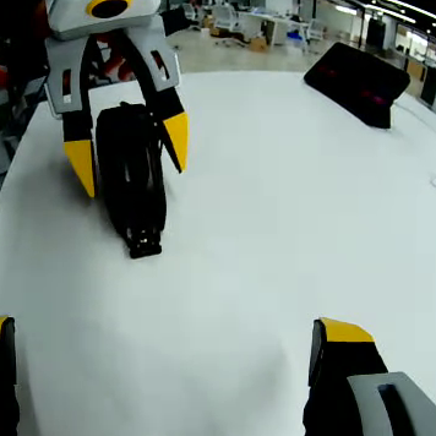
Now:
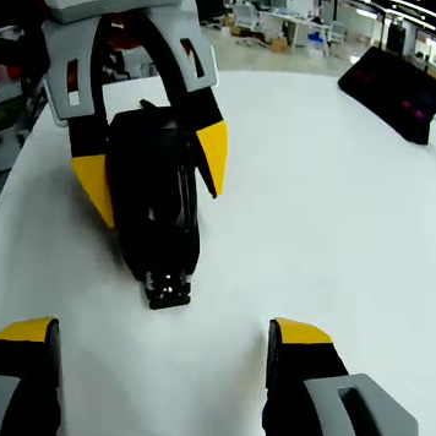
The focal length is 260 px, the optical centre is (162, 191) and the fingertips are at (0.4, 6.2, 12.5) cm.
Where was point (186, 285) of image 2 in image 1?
[157, 235]
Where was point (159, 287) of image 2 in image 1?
[137, 238]
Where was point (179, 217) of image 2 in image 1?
[149, 181]
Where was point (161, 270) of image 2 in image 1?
[137, 226]
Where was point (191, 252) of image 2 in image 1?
[161, 210]
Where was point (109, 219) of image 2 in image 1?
[90, 189]
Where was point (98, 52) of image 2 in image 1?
[86, 63]
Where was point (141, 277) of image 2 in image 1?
[122, 233]
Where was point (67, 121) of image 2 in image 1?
[62, 115]
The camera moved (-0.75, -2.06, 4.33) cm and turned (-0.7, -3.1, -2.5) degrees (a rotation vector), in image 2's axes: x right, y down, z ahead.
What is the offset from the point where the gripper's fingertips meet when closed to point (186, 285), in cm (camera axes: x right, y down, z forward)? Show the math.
Match in image 1: (157, 235)
Lens distortion: too large to triangulate
Estimated depth: about 14.0 cm
Right of the camera: about 1.4 cm
Down from the camera: about 5.3 cm
Offset = (right, down, depth) - fingertips = (1.4, 5.3, 14.0) - (0.4, 6.2, 12.5) = (1.0, -0.9, 1.5) cm
Between the fingers? maybe
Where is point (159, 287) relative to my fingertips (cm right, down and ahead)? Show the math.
Match in image 1: (137, 238)
Lens distortion: too large to triangulate
Estimated depth: about 14.0 cm
Right of the camera: about -0.1 cm
Down from the camera: about 5.4 cm
Offset = (right, down, depth) - fingertips = (-0.1, 5.4, 14.0) - (0.4, 6.2, 12.5) = (-0.5, -0.8, 1.5) cm
Between the fingers? maybe
